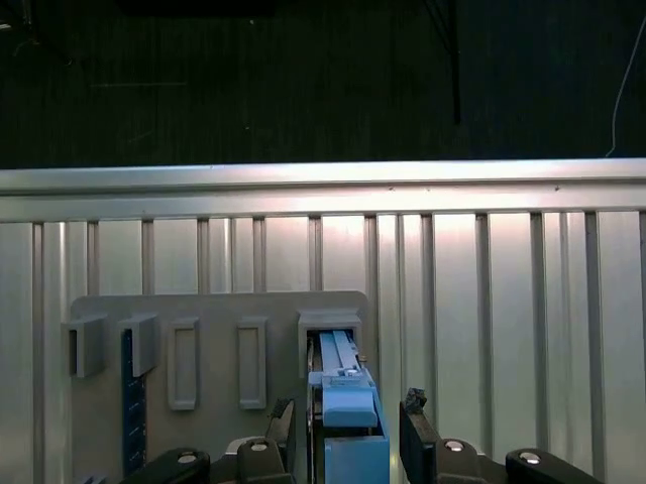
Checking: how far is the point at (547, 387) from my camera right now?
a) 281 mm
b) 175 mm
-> a
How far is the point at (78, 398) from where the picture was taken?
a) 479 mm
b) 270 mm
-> b
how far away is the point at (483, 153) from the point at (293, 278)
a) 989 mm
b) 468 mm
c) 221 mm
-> a
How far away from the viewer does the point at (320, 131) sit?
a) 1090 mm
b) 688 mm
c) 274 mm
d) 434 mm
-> a
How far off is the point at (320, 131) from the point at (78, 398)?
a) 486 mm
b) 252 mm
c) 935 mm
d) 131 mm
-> c
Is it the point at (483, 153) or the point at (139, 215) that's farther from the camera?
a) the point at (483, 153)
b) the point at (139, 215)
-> a
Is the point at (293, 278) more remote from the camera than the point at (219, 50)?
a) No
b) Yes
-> a
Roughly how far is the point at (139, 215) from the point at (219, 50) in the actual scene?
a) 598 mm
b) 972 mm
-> b
